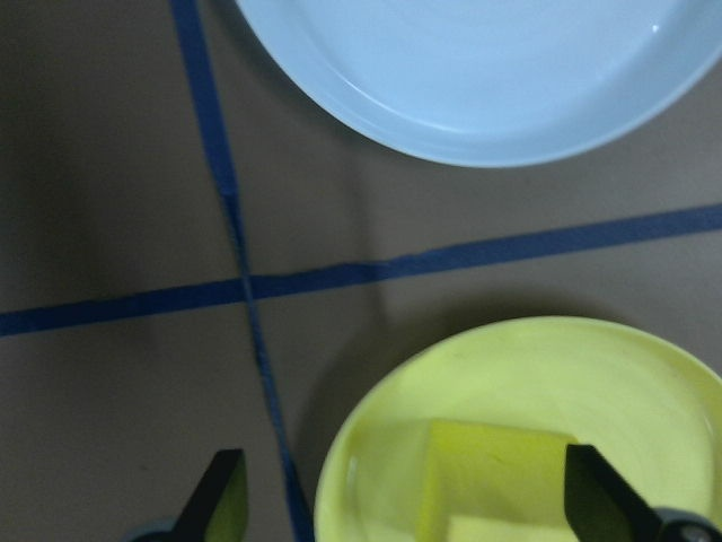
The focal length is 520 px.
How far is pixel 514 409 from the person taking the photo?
22.5cm

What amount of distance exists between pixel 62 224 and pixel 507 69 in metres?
0.186

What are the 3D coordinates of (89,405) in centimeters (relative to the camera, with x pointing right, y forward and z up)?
(-12.4, 23.4, -6.1)

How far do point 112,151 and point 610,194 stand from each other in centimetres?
19.6

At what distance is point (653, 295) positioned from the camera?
0.694 ft

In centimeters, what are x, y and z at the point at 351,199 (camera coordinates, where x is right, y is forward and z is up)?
(-0.6, 20.7, 2.8)

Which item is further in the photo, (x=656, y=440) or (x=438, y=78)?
(x=656, y=440)

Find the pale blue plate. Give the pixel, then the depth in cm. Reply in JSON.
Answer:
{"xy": [484, 80], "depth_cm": 19.3}

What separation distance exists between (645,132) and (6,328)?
27.5cm

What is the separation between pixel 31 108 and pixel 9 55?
0.067ft

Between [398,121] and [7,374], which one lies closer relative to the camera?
[398,121]

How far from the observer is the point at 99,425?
0.774ft

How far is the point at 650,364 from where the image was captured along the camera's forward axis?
215 millimetres

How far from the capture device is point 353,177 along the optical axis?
0.671ft

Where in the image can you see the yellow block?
(496, 484)

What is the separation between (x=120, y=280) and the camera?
0.219 m

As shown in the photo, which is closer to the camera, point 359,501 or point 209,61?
point 209,61

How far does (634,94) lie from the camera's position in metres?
0.188

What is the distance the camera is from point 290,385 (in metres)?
0.228
